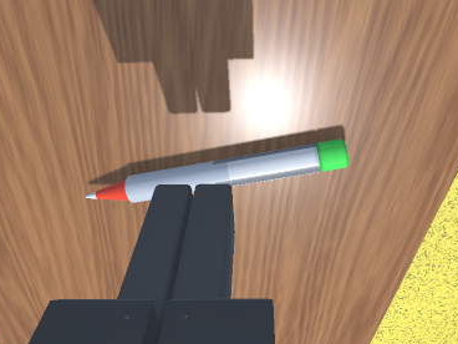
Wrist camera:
Operator: Does the marker sit on the left-hand side of the gripper in this picture?
[a] Yes
[b] No
Robot: b
Operator: With respect to the gripper, is the point at (5, 151) located on the left or on the right?
[a] left
[b] right
Robot: a
Operator: Determine the axial distance between the fingertips and the marker.
[a] 3.2 centimetres
[b] 0.8 centimetres
[c] 6.6 centimetres
[d] 1.6 centimetres
Robot: a
Operator: Is the point at (330, 156) less than 10 centimetres from the gripper's fingertips?
[a] No
[b] Yes
Robot: b
Operator: Determine if the end effector, advanced 10 centimetres along its pointing direction, would still be short of the point at (5, 151).
[a] No
[b] Yes
Robot: a
